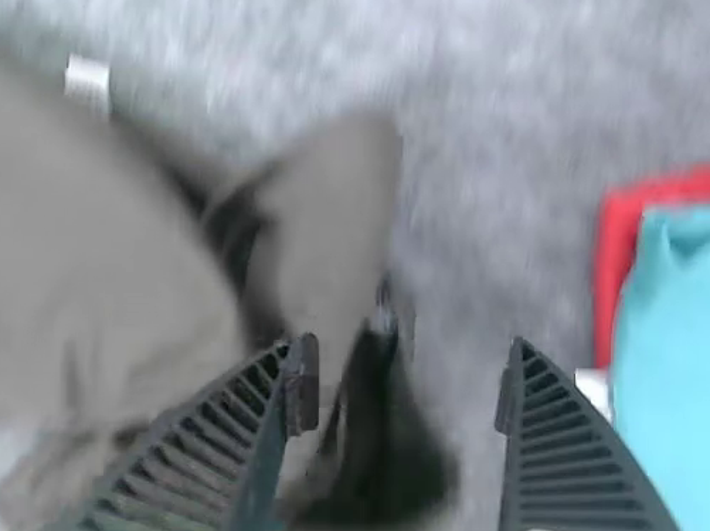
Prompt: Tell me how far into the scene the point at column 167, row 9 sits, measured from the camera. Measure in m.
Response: It's 0.215 m away.

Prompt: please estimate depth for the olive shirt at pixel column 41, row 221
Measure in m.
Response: Roughly 0.217 m from the viewpoint.

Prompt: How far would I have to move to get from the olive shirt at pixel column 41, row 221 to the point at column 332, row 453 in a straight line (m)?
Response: Close to 0.128 m.

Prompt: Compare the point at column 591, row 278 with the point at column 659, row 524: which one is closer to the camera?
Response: The point at column 659, row 524 is closer to the camera.

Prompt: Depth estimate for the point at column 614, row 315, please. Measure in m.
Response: 0.215 m, roughly.

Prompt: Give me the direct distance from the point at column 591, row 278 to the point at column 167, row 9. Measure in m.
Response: Close to 0.177 m.

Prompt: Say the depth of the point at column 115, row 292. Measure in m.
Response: The point at column 115, row 292 sits about 0.220 m away.

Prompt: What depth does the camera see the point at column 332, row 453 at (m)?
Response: The camera is 0.232 m from the point at column 332, row 453.

